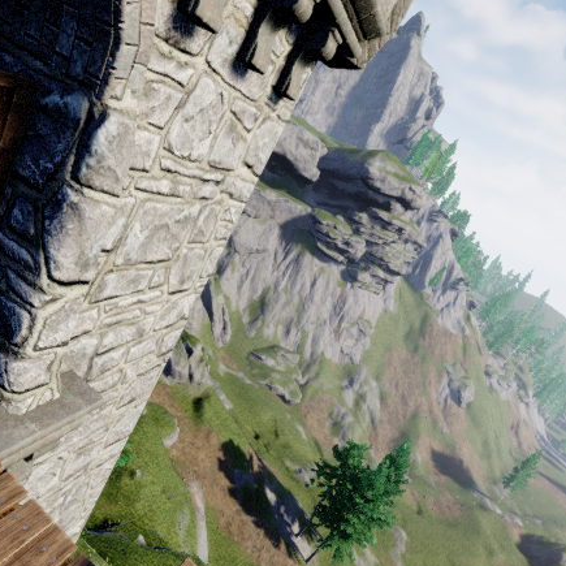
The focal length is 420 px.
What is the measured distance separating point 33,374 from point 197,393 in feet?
143

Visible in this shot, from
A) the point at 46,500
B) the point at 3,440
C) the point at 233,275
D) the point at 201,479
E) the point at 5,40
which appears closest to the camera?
the point at 5,40

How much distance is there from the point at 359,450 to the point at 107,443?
3673 cm

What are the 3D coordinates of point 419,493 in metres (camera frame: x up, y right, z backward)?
(-35.46, 22.62, -74.70)

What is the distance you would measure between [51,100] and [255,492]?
1803 inches

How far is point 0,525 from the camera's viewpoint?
2821 mm

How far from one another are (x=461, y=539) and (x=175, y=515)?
6133 centimetres

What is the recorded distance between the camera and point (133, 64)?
9.03 feet

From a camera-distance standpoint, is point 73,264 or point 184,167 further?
point 184,167

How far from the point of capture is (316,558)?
4395 centimetres

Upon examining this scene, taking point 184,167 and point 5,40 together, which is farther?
point 184,167

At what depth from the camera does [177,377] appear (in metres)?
43.8

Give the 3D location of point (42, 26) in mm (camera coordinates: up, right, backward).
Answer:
(1865, -1758, -2799)

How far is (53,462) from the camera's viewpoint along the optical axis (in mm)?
5323

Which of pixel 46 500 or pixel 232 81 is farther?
pixel 46 500

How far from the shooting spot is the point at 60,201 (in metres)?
2.98

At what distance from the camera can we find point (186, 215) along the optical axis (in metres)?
4.69

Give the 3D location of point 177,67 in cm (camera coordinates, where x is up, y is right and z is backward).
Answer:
(176, -87, -324)

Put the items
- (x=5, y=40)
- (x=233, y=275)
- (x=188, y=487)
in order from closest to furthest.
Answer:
(x=5, y=40) < (x=188, y=487) < (x=233, y=275)

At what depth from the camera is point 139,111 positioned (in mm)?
3161

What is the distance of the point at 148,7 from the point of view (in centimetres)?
259

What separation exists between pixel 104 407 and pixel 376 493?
38.3m

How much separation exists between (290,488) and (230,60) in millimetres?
54134
